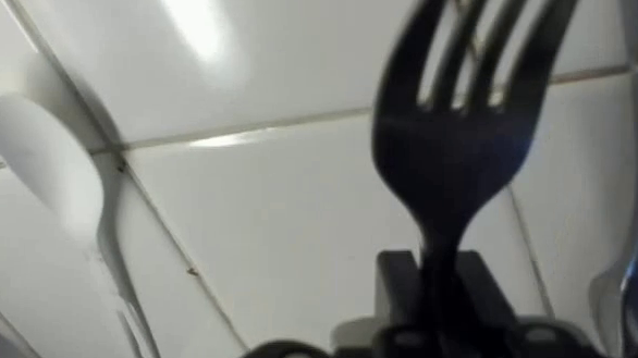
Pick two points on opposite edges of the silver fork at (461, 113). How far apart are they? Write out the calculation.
True size ≈ 2.9 cm
Endpoints: (379, 87), (533, 137)
Apparent size = √((533 − 379)² + (137 − 87)²) = 162 px
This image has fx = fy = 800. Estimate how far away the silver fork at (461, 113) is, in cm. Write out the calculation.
Depth = focal length × true size / apparent size = 800 × 2.9 / 162 = 14.3 cm
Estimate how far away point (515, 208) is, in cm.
19.8
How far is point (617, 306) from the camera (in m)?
0.209
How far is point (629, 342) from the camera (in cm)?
21.7
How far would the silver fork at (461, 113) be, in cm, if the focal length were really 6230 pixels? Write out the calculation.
Depth = focal length × true size / apparent size = 6230 × 2.9 / 162 = 111.5 cm
